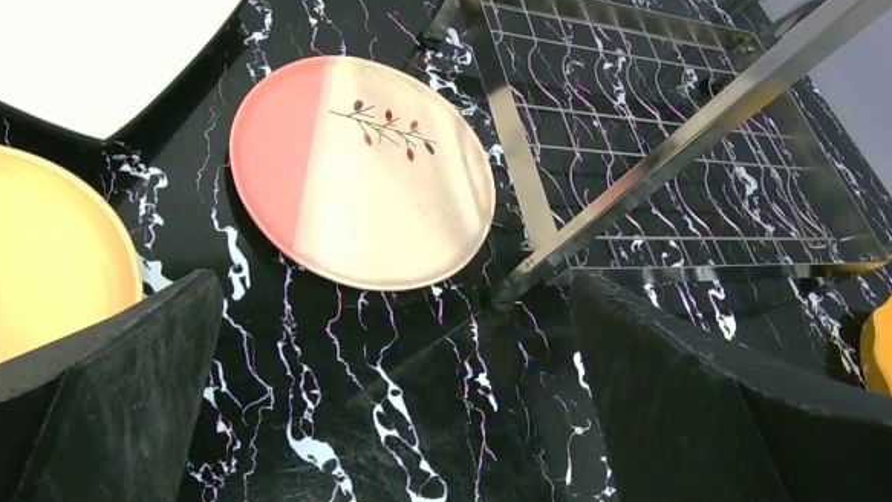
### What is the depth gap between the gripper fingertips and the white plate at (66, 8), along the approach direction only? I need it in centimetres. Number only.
29.1

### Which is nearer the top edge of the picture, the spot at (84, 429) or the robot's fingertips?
The robot's fingertips

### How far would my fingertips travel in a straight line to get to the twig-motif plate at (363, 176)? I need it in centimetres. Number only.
31.0

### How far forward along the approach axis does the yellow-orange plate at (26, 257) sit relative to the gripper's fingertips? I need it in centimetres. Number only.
11.2

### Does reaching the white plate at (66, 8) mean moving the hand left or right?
left

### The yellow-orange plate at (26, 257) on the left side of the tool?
Yep

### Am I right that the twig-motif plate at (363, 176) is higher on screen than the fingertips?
Yep

